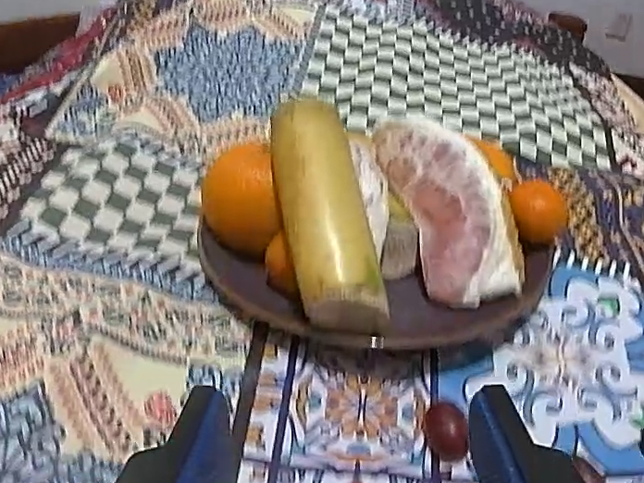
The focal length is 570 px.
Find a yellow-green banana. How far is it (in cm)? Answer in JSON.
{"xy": [324, 215], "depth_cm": 23.5}
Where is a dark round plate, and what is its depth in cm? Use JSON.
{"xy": [449, 321], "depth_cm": 25.6}
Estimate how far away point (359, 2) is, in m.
0.538
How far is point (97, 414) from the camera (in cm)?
21.6
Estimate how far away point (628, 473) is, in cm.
22.0
